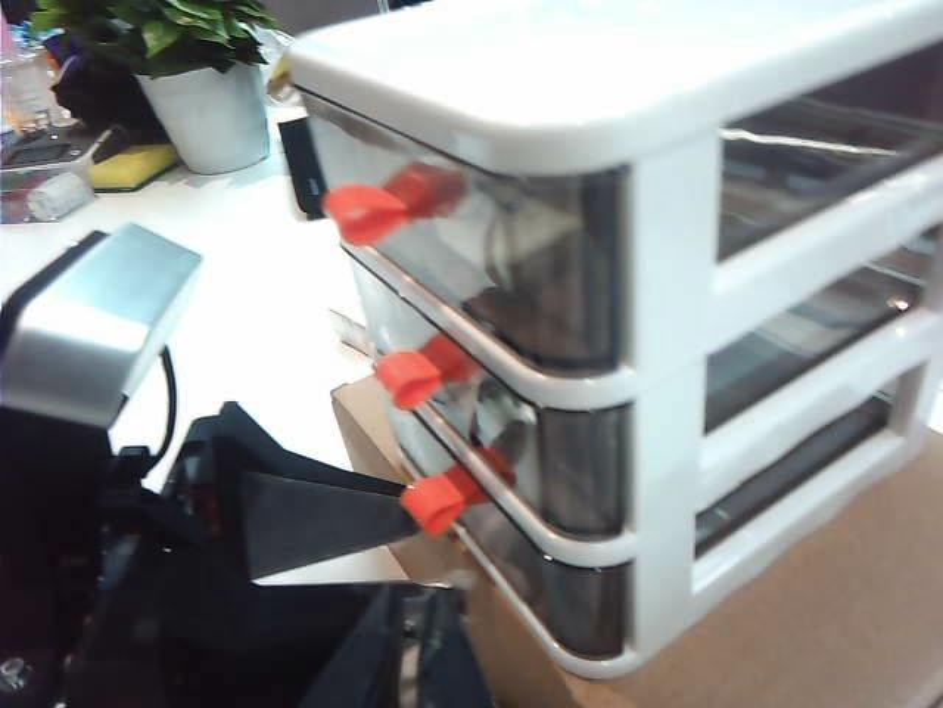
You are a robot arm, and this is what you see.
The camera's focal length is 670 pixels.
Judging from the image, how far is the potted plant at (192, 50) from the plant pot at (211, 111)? about 7.8 centimetres
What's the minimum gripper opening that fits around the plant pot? about 13.2 centimetres
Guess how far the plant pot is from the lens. about 88.0 centimetres
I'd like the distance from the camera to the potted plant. about 82.2 centimetres
